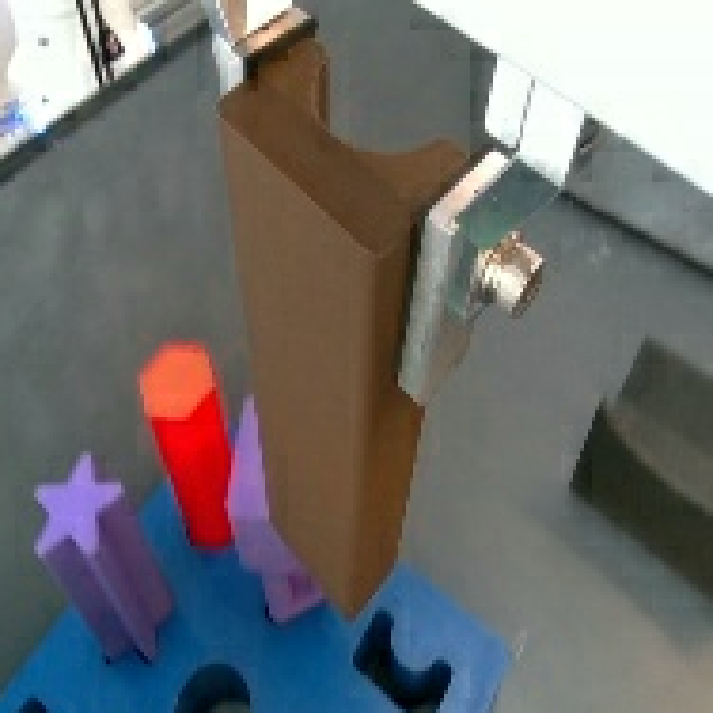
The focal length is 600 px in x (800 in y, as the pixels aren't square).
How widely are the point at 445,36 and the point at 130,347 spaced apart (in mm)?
390

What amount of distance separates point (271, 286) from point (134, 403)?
31.3 cm

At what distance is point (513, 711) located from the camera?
1.199 feet

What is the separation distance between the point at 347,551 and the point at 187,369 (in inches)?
6.10

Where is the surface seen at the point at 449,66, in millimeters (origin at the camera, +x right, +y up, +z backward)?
(91, 215, -608)

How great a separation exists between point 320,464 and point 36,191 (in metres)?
0.321

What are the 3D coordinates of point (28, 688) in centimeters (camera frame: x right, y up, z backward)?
(-19.1, -14.5, -32.2)

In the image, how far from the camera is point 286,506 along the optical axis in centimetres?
21.4

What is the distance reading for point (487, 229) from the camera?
0.112 meters

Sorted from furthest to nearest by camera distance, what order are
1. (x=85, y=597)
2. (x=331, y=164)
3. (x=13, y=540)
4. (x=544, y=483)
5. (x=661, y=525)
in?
1. (x=544, y=483)
2. (x=661, y=525)
3. (x=13, y=540)
4. (x=85, y=597)
5. (x=331, y=164)

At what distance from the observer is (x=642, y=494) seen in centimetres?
40.2

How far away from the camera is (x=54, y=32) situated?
0.533m

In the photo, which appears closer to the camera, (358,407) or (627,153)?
(358,407)

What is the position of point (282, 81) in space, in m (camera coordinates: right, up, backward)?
(-0.017, 0.047, -0.136)

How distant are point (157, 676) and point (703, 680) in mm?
333

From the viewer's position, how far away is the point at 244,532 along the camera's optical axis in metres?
0.274

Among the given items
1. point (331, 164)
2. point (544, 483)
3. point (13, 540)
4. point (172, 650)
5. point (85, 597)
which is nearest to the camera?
point (331, 164)

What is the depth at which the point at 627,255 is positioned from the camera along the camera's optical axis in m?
0.573

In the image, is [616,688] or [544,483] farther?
[544,483]

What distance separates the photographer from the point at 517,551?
42.1 centimetres

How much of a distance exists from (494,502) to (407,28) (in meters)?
0.347

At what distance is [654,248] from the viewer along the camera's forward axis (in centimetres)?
57.7

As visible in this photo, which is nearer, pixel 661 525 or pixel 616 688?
pixel 616 688
